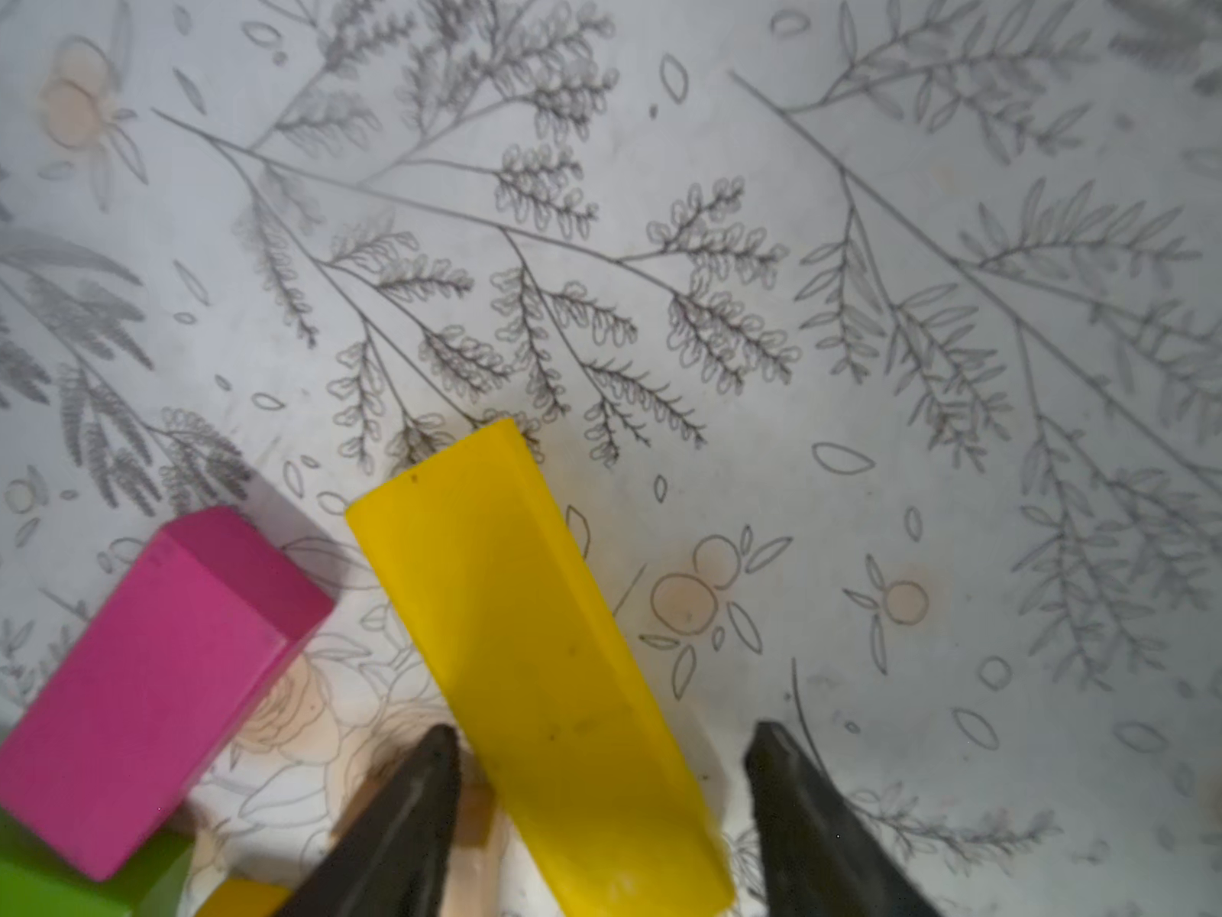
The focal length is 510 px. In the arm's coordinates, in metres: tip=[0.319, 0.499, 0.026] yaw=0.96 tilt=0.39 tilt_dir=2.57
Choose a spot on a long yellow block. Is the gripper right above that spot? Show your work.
Long yellow block: pixel (461, 533)
Spot straight below the gripper: (608, 751)
Offset right in the picture ≈ -0.024 m
Offset up in the picture ≈ 0.040 m
Picture right, in the arm's axes = (cos(yaw), sin(yaw)) = (cos(0.96), sin(0.96)) = (0.574, 0.819)
Picture up, in the arm's axes = (-sin(yaw), cos(yaw)) = (-0.819, 0.574)
Move = offset right · picture right + offset up · picture up = -0.024 · (0.574, 0.819) + 0.040 · (-0.819, 0.574) = (-0.047, 0.003) m
New position = tip + move = (0.319, 0.499) + (-0.047, 0.003) = (0.272, 0.502) m
Distance to move = √((-0.047)² + 0.003²) = 0.047 m
Lined up (within 0.02 m)? 0.047 ≥ 0.02, so no
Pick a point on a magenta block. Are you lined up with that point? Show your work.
Magenta block: pixel (211, 613)
Spot straight below the gripper: (608, 751)
Offset right in the picture ≈ -0.068 m
Offset up in the picture ≈ 0.026 m
Picture right, in the arm's axes = (cos(yaw), sin(yaw)) = (cos(0.96), sin(0.96)) = (0.574, 0.819)
Picture up, in the arm's axes = (-sin(yaw), cos(yaw)) = (-0.819, 0.574)
Move = offset right · picture right + offset up · picture up = -0.068 · (0.574, 0.819) + 0.026 · (-0.819, 0.574) = (-0.060, -0.041) m
New position = tip + move = (0.319, 0.499) + (-0.060, -0.041) = (0.259, 0.458) m
Distance to move = √((-0.060)² + (-0.041)²) = 0.073 m
Lined up (within 0.02 m)? 0.073 ≥ 0.02, so no
